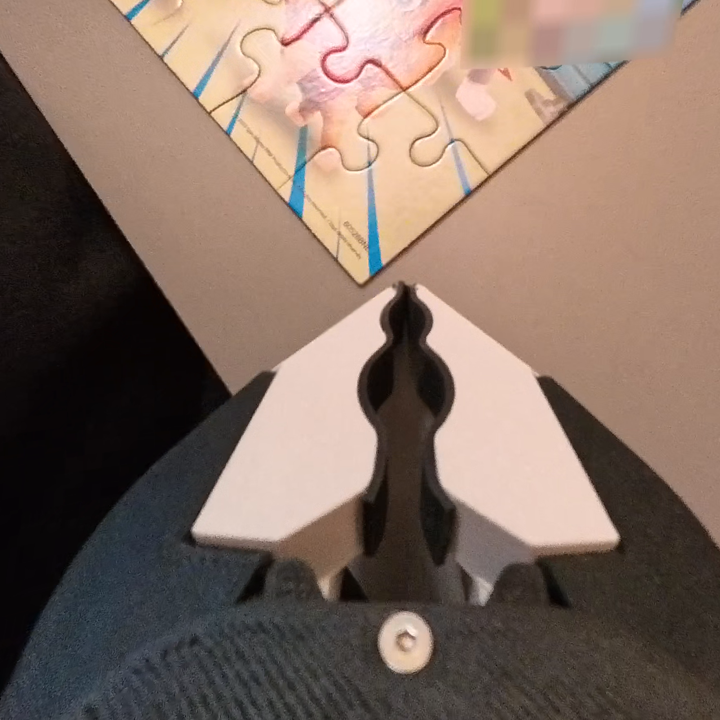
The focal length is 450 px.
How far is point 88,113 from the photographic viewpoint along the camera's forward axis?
17.7cm

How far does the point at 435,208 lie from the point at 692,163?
0.09m

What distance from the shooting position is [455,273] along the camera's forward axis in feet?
0.50

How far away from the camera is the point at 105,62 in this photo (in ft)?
0.58

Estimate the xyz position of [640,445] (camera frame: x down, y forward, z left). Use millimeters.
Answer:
(27, 139, -91)

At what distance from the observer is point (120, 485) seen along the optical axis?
172mm

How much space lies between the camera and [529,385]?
0.09m

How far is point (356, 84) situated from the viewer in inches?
6.31

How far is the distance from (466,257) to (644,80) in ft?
0.29

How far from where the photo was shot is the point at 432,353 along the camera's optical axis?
0.332 ft

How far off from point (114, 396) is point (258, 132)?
0.11m

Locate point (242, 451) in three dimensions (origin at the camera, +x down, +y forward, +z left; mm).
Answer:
(15, 81, 19)

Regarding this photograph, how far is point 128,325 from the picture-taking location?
0.17 metres

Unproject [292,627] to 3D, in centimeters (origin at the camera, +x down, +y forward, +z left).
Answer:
(3.0, 5.5, 0.7)

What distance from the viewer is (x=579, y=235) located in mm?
145
